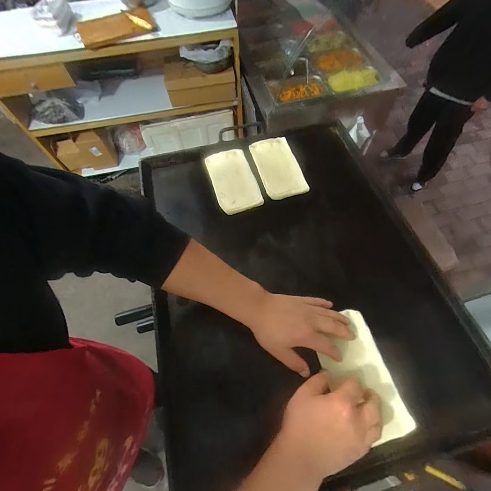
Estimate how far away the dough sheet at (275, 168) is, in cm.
60.0
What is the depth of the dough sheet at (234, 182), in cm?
58.2
